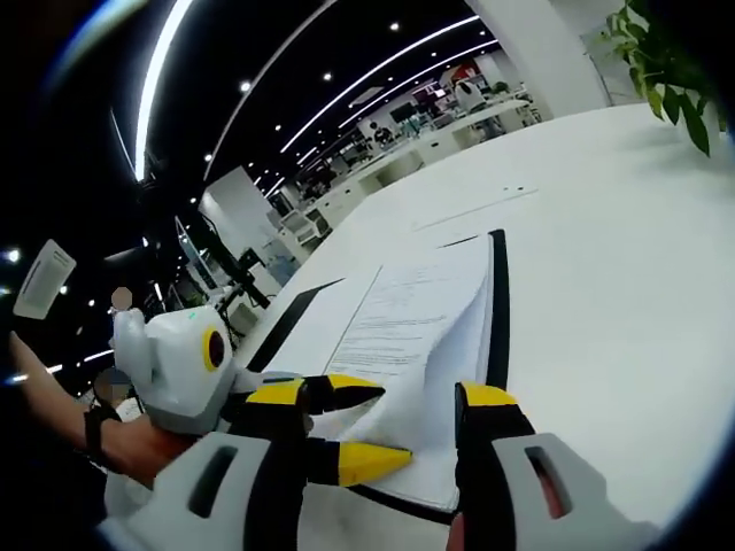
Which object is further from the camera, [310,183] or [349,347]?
[310,183]

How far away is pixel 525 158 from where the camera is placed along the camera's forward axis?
430mm

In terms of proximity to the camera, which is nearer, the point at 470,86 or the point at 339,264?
the point at 339,264

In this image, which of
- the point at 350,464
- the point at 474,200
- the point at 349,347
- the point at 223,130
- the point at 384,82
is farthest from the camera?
the point at 384,82

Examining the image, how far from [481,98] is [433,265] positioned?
4.496 meters

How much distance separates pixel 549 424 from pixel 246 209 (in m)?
4.973

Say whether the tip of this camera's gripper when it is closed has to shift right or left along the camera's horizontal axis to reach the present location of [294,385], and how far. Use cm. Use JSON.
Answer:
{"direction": "left", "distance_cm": 4.2}

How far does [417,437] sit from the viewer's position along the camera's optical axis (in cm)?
14.3

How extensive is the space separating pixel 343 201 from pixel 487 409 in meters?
2.825

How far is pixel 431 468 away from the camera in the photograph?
0.119 metres

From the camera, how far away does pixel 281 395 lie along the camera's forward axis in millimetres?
90

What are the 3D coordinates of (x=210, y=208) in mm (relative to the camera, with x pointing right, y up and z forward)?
(-3204, 1409, 3759)

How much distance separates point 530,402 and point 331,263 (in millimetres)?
567

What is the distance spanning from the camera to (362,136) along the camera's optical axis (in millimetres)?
5099

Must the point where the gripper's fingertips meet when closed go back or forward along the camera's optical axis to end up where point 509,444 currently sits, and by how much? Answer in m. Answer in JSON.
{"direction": "back", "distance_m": 0.074}

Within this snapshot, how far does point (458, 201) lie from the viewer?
1.487 ft

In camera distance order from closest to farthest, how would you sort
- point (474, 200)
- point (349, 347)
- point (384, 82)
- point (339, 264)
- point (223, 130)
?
point (349, 347), point (474, 200), point (339, 264), point (223, 130), point (384, 82)

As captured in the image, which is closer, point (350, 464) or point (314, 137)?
point (350, 464)

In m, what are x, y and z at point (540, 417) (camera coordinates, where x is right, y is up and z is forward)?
(0.105, -0.087, 0.111)

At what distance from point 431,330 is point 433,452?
4.71 inches

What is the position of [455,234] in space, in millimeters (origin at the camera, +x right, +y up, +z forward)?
(123, 72, 359)

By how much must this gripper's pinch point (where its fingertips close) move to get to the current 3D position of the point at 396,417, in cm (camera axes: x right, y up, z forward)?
(1.1, -4.2, 3.8)

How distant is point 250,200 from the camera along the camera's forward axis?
418.8 cm

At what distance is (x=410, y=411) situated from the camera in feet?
0.533

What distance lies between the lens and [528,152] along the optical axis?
45.3cm

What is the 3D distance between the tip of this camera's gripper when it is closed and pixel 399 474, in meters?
0.071

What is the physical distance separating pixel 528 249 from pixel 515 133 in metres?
0.730
